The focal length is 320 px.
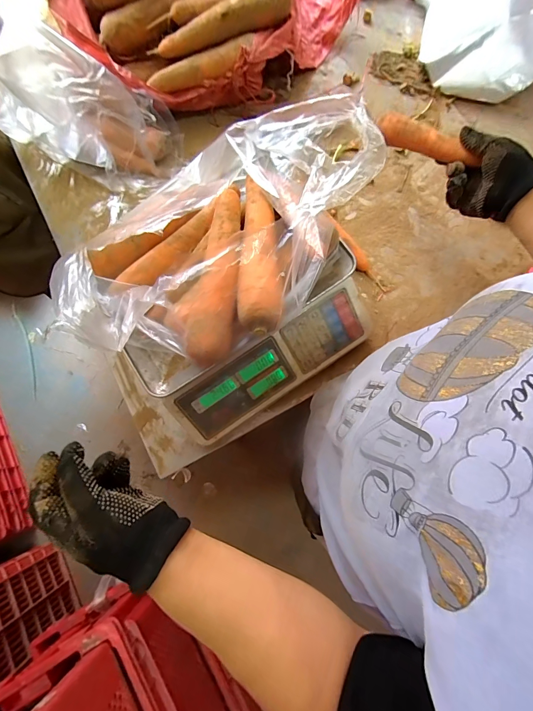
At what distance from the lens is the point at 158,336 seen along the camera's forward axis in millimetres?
379

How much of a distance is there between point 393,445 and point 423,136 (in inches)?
17.61

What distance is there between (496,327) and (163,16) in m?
0.72

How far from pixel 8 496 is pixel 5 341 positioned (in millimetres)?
661

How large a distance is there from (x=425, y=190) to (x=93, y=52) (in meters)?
0.60

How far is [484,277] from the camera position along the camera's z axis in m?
0.55

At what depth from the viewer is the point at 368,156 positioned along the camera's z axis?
0.31m

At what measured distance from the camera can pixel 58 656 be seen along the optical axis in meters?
0.64

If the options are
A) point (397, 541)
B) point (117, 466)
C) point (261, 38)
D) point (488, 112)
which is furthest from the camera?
point (488, 112)

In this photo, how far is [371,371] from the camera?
36.0 centimetres

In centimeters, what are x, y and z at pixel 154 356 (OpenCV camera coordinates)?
(-15.2, 0.1, 43.8)

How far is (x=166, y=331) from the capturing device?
0.38m

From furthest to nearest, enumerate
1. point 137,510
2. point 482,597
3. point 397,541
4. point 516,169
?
1. point 516,169
2. point 137,510
3. point 397,541
4. point 482,597

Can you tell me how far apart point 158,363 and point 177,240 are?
16.7cm

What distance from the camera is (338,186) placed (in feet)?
1.02

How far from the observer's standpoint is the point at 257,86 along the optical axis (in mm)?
632

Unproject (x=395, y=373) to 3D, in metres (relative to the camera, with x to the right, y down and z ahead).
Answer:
(0.122, 0.017, 0.307)

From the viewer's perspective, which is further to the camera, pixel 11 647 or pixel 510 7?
pixel 11 647

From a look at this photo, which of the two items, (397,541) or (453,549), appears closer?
(453,549)

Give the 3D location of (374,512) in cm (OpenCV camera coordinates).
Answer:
(6.9, 10.0, 20.6)

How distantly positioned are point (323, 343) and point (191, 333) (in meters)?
0.23

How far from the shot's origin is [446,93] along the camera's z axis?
0.64 meters

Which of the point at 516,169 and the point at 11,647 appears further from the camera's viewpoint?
the point at 11,647
